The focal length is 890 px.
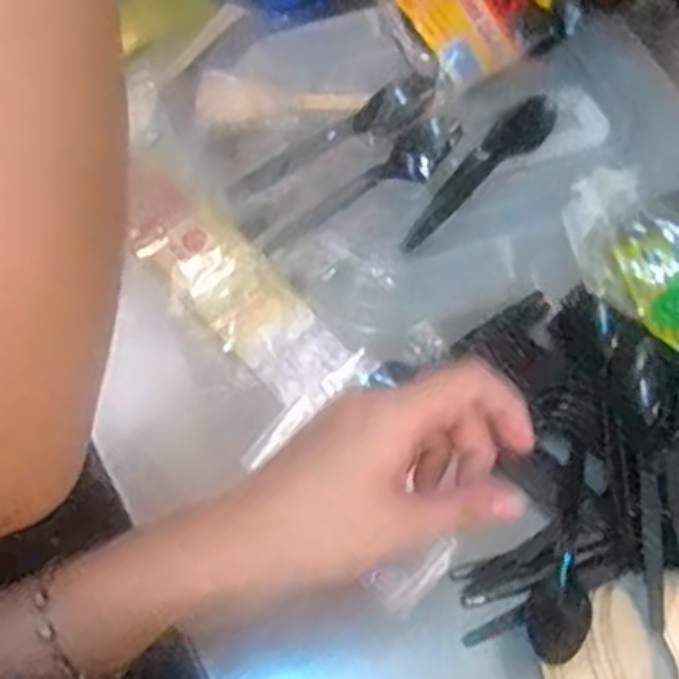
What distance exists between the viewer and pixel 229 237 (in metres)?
0.538

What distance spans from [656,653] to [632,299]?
19.7 cm

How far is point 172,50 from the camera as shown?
63.4 centimetres

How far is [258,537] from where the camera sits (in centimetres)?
33.0

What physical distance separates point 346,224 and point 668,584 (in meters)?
0.264

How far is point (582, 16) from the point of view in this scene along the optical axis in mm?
601

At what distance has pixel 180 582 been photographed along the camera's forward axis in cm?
32.8

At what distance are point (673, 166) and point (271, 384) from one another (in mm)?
296

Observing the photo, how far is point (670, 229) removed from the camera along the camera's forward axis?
0.531 m

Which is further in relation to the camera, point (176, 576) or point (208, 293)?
point (208, 293)

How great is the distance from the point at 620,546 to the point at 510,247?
0.614 feet

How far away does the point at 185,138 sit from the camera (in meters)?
0.584

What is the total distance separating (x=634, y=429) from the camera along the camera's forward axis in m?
0.465

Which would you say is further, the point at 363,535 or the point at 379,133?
the point at 379,133

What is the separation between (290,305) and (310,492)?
0.669 ft

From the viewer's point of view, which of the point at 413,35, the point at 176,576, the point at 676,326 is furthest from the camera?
the point at 413,35

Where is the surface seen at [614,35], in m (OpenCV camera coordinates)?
(0.186, -0.206, 0.603)

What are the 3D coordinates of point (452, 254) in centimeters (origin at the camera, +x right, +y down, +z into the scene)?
(6.7, -5.0, 52.7)

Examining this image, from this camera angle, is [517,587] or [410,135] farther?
[410,135]

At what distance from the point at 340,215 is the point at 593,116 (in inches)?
7.35

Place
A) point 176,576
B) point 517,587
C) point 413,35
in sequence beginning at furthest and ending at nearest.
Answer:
point 413,35 → point 517,587 → point 176,576

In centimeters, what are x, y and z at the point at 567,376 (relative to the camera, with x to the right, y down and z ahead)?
(12.4, 2.0, 48.0)

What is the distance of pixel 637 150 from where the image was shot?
57.3cm
